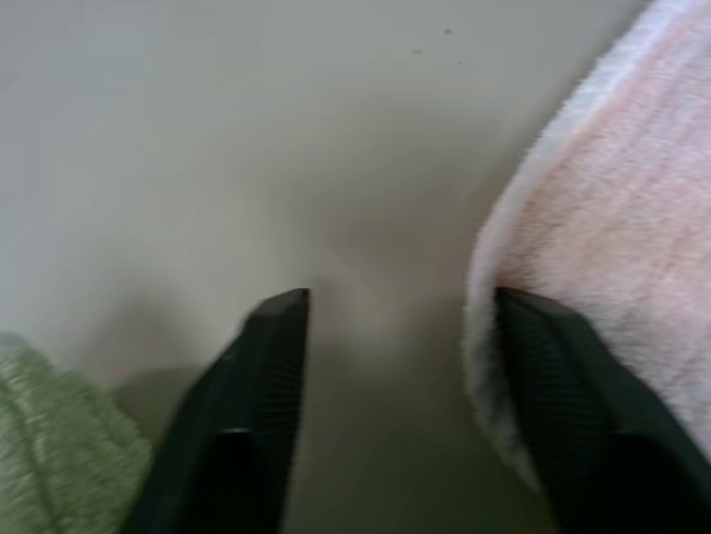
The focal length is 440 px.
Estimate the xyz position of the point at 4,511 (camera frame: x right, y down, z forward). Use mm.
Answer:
(-61, 42, 75)

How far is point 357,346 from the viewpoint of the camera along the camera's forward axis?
10.9 centimetres

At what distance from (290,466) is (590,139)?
94mm

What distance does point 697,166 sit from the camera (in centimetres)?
9.0

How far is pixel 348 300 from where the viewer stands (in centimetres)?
11.3

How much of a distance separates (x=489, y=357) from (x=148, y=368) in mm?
89

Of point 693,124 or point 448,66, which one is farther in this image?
point 448,66

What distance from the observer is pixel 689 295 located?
3.33 inches

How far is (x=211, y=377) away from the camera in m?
0.069

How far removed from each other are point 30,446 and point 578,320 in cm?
10.5

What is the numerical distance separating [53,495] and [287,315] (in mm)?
54

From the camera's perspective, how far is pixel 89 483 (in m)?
0.083

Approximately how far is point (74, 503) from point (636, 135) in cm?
13.7

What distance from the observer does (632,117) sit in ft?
0.317

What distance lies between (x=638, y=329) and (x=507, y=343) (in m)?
0.026

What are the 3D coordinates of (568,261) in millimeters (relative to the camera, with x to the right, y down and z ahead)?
(45, -2, 93)

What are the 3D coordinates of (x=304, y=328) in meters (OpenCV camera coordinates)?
(-0.012, 0.014, 0.102)

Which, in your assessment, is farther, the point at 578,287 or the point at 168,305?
the point at 168,305

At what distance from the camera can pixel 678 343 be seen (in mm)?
84

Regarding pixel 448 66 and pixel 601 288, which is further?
pixel 448 66

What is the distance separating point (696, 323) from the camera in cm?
8.3
